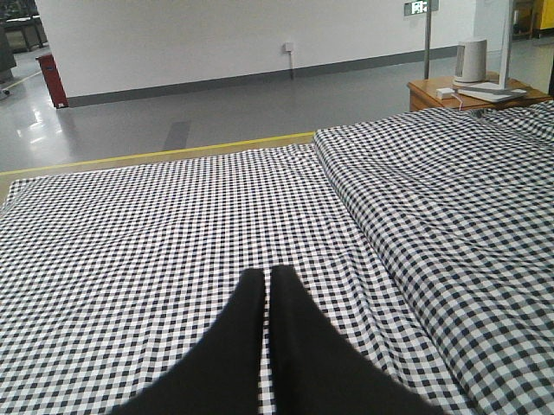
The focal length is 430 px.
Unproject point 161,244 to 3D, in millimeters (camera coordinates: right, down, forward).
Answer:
(-245, 127, 997)

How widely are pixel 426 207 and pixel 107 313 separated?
64.6 cm

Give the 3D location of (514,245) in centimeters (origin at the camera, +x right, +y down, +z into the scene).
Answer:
(41.1, 9.3, 72.0)

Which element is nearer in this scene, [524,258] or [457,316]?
[457,316]

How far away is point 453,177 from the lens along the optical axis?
0.972 metres

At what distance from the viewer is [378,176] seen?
41.08 inches

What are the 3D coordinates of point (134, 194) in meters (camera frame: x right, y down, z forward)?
(-0.389, 0.016, 1.262)

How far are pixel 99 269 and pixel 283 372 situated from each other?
3.076 feet

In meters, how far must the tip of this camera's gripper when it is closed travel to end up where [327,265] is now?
0.748

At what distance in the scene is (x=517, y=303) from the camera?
0.595m

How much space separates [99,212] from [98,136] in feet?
8.967

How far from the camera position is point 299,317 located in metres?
0.088

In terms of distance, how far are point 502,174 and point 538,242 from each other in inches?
10.17

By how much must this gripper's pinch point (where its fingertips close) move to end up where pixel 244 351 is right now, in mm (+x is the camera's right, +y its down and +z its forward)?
(-4, -1, -44)

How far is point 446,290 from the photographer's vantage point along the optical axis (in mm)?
649

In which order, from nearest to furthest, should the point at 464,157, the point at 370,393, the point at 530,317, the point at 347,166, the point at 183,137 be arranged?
the point at 370,393 < the point at 530,317 < the point at 464,157 < the point at 347,166 < the point at 183,137

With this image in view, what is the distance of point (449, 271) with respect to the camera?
2.233 ft

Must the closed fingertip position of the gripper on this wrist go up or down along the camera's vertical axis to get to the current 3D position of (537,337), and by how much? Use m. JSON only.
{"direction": "down", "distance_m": 0.155}

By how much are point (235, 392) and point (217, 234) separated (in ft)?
3.127

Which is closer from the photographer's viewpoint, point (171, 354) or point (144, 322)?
point (171, 354)

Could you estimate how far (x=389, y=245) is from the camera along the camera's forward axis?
0.807 m

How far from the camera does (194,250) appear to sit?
95.8 cm

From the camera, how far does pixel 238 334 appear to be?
0.082 meters

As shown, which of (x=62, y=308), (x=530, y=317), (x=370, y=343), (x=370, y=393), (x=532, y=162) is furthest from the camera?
(x=532, y=162)

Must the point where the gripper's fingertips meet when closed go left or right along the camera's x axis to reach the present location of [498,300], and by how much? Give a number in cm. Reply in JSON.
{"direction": "right", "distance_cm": 32.3}

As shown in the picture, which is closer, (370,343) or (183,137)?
(370,343)

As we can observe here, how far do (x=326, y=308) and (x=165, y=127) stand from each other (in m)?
3.133
